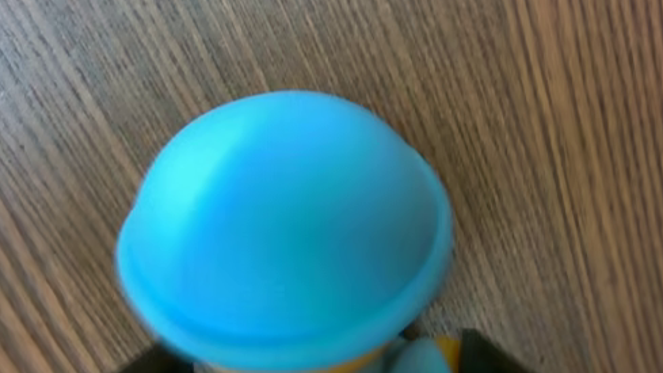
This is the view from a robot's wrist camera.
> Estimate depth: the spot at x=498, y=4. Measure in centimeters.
10.1
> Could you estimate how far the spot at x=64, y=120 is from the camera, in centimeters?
9.7
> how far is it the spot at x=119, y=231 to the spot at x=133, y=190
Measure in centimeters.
1.1
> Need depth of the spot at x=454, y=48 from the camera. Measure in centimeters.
10.2
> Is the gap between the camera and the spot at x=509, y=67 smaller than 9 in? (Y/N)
Y.
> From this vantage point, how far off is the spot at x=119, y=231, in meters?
0.103
